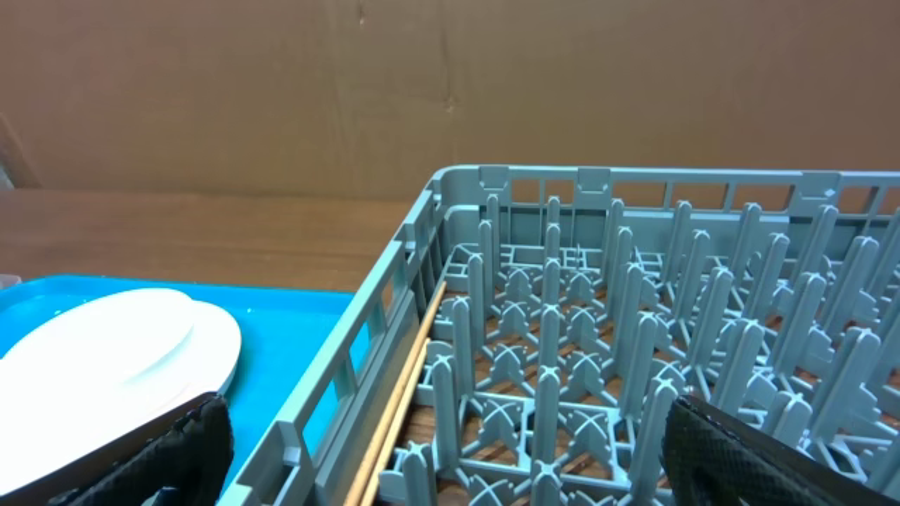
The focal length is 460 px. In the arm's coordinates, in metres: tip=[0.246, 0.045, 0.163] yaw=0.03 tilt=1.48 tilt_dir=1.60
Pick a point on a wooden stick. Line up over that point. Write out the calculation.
Wooden stick: pixel (376, 457)
Where the gripper would land: below the picture
Gap right in the picture ≈ -0.047 m
Gap up in the picture ≈ 0.099 m
Picture right, in the arm's axes = (cos(yaw), sin(yaw)) = (cos(0.03), sin(0.03)) = (1.000, 0.030)
Picture up, in the arm's axes = (-sin(yaw), cos(yaw)) = (-0.030, 1.000)
Move = gap right × picture right + gap up × picture up = -0.047 × (1.000, 0.030) + 0.099 × (-0.030, 1.000) = (-0.050, 0.098) m
New position = tip + move = (0.246, 0.045) + (-0.050, 0.098) = (0.196, 0.143) m
Length of the move = √((-0.050)² + 0.098²) = 0.110 m
Lined up to begin with (within 0.02 m)? 0.110 ≥ 0.02, so no
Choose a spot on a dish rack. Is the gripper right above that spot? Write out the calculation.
Dish rack: pixel (639, 295)
Where the gripper would land: below the picture
Gap right in the picture ≈ 0.120 m
Gap up in the picture ≈ 0.179 m
Picture right, in the arm's axes = (cos(yaw), sin(yaw)) = (cos(0.03), sin(0.03)) = (1.000, 0.030)
Picture up, in the arm's axes = (-sin(yaw), cos(yaw)) = (-0.030, 1.000)
Move = gap right × picture right + gap up × picture up = 0.120 × (1.000, 0.030) + 0.179 × (-0.030, 1.000) = (0.115, 0.183) m
New position = tip + move = (0.246, 0.045) + (0.115, 0.183) = (0.361, 0.228) m
Length of the move = √(0.115² + 0.183²) = 0.216 m
Lined up (within 0.02 m)? 0.216 ≥ 0.02, so no
